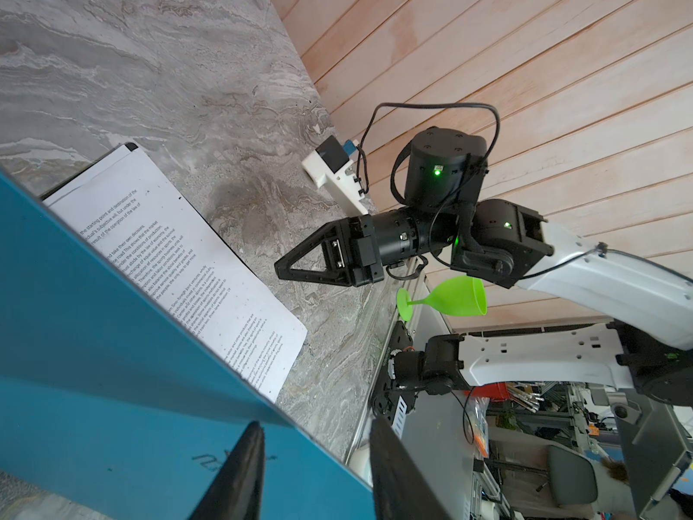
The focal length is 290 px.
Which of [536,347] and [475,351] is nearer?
[536,347]

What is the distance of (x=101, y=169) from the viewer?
0.260m

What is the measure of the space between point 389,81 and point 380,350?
0.510 meters

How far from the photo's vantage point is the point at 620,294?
319 millimetres

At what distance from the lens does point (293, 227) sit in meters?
0.459

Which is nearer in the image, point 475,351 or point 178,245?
point 178,245

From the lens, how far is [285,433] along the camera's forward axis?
9.8cm

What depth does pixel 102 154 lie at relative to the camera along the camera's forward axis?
26.5 centimetres

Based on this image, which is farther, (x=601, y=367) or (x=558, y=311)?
(x=558, y=311)

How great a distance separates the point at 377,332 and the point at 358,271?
31.6cm

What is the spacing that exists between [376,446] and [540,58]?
0.657 metres

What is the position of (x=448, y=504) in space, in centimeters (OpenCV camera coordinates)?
(22.9, 51.7, 67.4)

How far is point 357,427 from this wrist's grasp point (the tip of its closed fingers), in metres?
0.444

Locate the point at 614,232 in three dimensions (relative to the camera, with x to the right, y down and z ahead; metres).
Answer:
(0.529, -0.051, 0.641)

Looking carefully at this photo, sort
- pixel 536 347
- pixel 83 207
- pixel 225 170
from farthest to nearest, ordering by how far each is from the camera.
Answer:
1. pixel 536 347
2. pixel 225 170
3. pixel 83 207

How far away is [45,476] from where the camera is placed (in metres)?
0.167

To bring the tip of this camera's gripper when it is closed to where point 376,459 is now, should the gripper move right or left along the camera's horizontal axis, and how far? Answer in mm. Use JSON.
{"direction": "right", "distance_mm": 19}

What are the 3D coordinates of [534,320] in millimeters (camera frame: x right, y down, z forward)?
(479, 148, 805)

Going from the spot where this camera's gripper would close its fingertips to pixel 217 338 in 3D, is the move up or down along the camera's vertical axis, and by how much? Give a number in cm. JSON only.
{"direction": "down", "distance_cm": 3.0}

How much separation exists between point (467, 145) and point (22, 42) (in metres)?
0.410

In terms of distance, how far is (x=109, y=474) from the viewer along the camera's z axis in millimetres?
151

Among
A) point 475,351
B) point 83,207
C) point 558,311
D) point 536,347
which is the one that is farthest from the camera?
point 558,311

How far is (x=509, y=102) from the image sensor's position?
22.72 inches

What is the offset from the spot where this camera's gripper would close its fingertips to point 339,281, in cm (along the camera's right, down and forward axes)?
(0.1, -3.1, 21.9)

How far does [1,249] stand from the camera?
2.33 inches

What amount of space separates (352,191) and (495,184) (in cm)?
46.8

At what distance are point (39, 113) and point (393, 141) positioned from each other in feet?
1.956
